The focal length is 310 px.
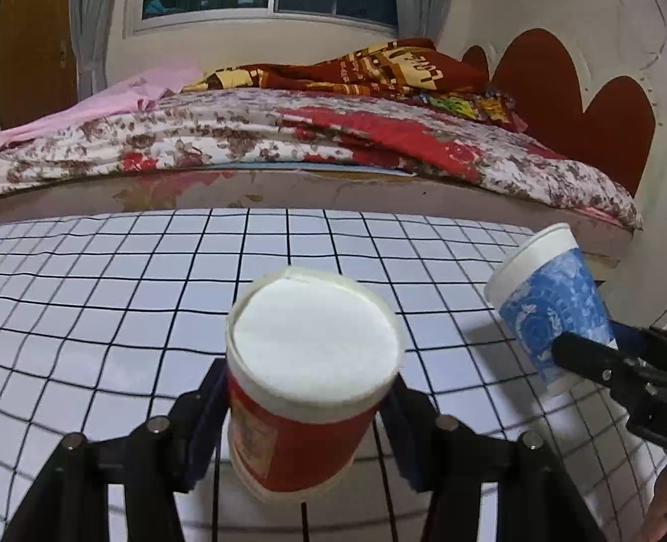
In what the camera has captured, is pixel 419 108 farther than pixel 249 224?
Yes

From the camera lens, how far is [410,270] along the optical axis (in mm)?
301

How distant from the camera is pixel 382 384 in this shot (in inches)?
2.98

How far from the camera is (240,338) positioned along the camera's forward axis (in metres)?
0.080

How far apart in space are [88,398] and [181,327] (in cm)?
8.9

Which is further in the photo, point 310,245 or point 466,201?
point 466,201

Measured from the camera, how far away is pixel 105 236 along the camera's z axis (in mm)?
279

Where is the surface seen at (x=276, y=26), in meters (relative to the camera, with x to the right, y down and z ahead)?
(-0.274, -1.401, 1.335)

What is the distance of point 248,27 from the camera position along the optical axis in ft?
4.275

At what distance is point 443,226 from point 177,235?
0.325m

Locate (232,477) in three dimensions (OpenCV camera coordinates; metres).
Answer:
(-0.051, 0.109, 0.130)

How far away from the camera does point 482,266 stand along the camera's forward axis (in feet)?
1.069

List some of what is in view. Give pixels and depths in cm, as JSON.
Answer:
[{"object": "bed", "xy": [259, 191], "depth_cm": 40.5}, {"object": "blue cup", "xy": [550, 307], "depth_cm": 14.0}, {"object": "red cup", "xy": [304, 414], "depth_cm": 7.0}, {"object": "red blanket", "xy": [390, 70], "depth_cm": 110.2}, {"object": "table", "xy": [57, 303], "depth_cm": 19.3}]

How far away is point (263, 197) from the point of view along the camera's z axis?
0.410m

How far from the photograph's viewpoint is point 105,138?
1.091 ft

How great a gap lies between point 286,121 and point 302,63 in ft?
4.862

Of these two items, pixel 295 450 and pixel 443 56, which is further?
pixel 443 56

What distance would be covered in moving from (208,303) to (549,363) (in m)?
0.242
